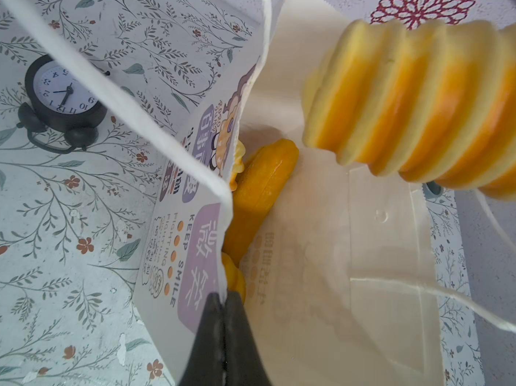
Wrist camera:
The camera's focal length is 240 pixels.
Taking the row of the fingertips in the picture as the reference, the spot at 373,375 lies below it.
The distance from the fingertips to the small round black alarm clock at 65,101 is 313 millimeters.
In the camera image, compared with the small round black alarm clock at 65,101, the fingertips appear lower.
